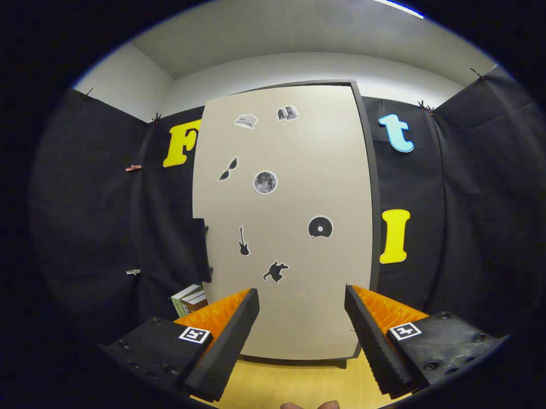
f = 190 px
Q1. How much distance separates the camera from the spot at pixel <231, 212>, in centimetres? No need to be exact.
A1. 30

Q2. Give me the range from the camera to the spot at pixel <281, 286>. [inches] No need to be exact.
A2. 11

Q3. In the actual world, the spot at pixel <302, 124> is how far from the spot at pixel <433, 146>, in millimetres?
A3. 976

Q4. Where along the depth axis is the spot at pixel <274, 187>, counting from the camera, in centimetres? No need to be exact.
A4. 28

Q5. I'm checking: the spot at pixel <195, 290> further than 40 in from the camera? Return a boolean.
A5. False

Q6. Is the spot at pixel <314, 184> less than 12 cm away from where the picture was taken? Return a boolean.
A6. False

